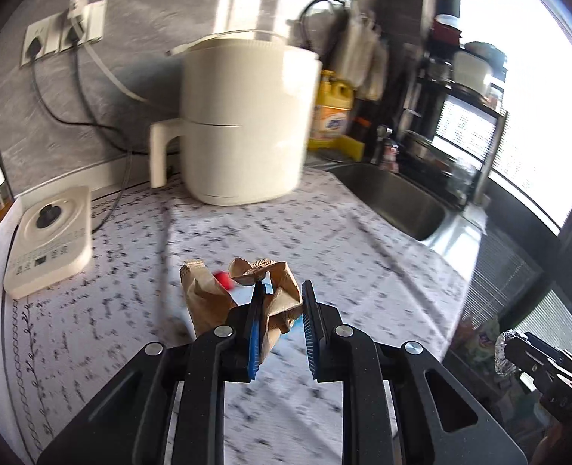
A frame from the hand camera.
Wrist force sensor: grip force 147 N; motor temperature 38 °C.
which one is more distant the point at pixel x=244, y=122 or the patterned counter cloth at pixel x=132, y=309
Answer:
The point at pixel x=244, y=122.
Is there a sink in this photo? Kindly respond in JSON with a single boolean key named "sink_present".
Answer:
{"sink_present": true}
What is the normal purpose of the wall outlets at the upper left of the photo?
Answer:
They are normally used to supply electrical power to appliances.
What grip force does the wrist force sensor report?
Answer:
The wrist force sensor reports a grip force of 147 N.
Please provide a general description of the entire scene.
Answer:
The photo shows a kitchen counter with a grey and white checked surface, on which a large white vessel with a side handle stands near a sink. Black gripper fingers extend over the counter from the bottom edge, near a crumpled brown and white item. A yellow bottle and a dark rack holding kitchenware are visible in the background.
